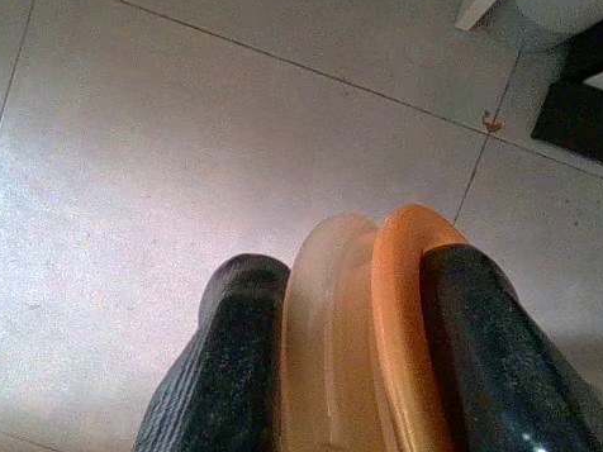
The spot at pixel (101, 399) sits 0.677 m from the camera.
From the lens, the orange container at (400, 365) is about 0.069 m away.
From where the picture was taken, the spot at pixel (501, 393) is about 0.059 m away.
